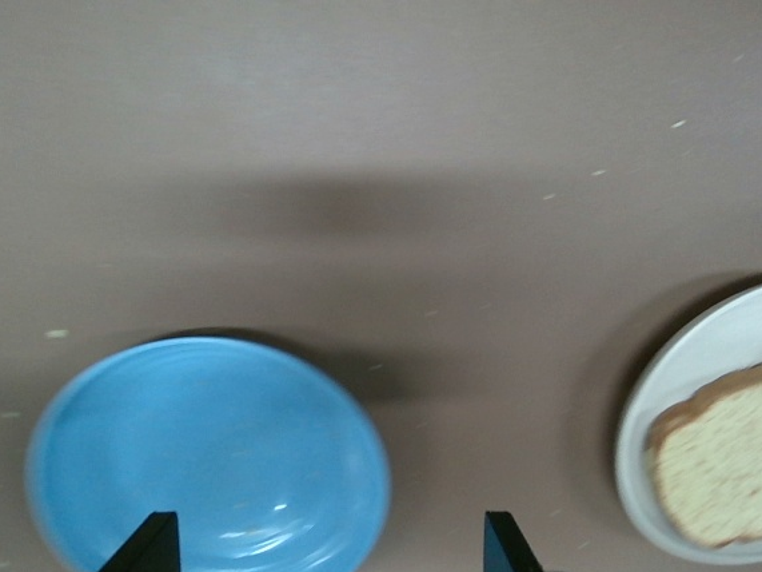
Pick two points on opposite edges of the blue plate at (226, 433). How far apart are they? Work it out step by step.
Real size ~ 20.3 cm
Opposite edges: (59, 393), (362, 559)
Size in the image = sqrt((362 - 59)**2 + (559 - 393)**2) = 345 px
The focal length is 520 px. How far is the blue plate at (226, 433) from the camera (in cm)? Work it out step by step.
Depth = focal length * real size / size in the image = 520 * 20.3 / 345 = 30.6 cm
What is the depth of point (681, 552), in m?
0.350
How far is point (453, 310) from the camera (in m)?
0.298
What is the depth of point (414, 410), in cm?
31.9
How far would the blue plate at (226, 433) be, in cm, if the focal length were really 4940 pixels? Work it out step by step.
Depth = focal length * real size / size in the image = 4940 * 20.3 / 345 = 290.7 cm
